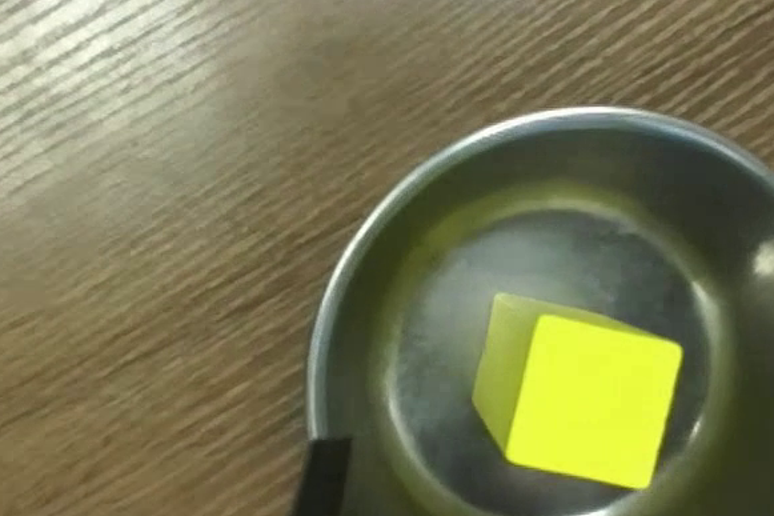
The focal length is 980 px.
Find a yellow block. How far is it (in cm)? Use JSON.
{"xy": [577, 374], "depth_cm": 19.2}
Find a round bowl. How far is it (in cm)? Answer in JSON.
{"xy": [594, 210], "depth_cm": 24.7}
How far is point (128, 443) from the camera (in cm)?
25.8
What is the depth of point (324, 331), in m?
0.216
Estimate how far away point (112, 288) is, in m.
0.250
